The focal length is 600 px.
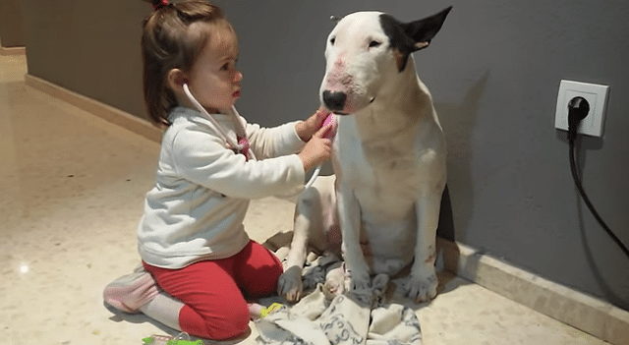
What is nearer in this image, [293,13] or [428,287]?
[428,287]

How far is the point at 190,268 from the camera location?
3.72 feet

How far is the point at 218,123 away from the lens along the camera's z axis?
1.16 metres

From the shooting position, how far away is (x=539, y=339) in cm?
110

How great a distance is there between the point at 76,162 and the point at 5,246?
644 millimetres

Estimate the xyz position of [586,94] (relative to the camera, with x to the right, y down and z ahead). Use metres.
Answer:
(0.47, -0.13, 1.04)

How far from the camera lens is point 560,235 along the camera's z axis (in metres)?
1.14

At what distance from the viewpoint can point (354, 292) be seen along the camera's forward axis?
3.86ft

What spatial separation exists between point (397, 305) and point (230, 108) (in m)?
0.51

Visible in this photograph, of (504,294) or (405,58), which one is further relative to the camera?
(504,294)

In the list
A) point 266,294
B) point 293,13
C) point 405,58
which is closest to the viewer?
point 405,58

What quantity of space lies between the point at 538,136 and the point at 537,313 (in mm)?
352

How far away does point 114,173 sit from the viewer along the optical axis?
1952mm

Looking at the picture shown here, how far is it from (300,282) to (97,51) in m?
1.76

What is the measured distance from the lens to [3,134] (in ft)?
7.82

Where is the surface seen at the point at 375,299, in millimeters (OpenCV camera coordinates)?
(121, 250, 1190)

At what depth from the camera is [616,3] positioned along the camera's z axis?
98 centimetres

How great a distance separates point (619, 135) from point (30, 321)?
1.12 meters

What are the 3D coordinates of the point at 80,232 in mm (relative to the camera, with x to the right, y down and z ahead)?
(-594, 152, 1528)

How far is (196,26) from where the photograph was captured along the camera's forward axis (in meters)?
1.10

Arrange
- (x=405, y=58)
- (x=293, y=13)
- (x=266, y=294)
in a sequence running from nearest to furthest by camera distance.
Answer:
(x=405, y=58)
(x=266, y=294)
(x=293, y=13)

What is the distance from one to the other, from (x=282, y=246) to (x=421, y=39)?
64cm
